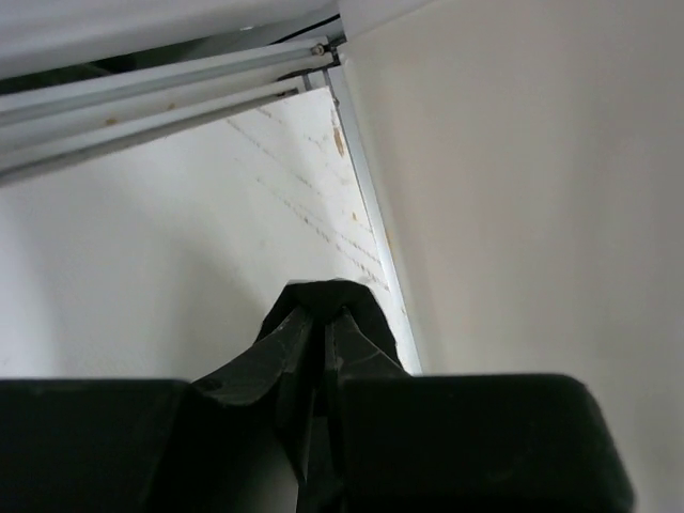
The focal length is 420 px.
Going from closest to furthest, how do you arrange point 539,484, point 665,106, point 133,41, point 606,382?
1. point 539,484
2. point 665,106
3. point 133,41
4. point 606,382

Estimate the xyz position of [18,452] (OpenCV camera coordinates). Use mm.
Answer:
(-24, 14, 30)

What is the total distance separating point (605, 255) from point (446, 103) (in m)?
0.194

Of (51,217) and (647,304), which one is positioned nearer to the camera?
(51,217)

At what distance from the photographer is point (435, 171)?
1.423 feet

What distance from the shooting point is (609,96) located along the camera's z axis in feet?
0.972

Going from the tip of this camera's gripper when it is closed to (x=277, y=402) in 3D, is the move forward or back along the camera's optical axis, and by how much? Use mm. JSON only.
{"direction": "back", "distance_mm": 81}

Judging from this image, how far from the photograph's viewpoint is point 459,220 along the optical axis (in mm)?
442

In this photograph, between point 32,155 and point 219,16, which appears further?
point 219,16

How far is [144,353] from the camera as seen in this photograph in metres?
0.335

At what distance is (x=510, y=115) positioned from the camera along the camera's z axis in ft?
1.157

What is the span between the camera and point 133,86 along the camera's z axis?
1.066ft

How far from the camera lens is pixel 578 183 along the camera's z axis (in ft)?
1.111

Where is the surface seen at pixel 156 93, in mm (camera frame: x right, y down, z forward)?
(-152, -136, 335)

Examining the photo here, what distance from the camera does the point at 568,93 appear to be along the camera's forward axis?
0.313 m

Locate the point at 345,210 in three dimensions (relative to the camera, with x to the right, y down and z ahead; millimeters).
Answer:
(1, -59, 469)

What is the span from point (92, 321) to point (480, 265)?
1.199ft

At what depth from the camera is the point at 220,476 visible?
0.048 m

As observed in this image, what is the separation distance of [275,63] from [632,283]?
37.7 cm

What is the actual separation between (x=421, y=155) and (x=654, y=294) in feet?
0.794

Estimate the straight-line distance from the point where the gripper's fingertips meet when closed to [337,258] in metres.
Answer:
0.316

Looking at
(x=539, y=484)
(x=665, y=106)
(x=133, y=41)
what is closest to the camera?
(x=539, y=484)

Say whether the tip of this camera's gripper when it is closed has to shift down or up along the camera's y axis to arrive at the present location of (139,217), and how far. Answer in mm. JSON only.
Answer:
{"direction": "up", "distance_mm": 51}

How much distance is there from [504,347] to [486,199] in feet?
0.599

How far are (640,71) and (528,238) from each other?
0.159 meters

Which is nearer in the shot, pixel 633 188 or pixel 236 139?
pixel 633 188

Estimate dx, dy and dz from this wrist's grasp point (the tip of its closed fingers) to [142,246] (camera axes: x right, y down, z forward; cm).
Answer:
(-15.4, -2.9, 17.9)
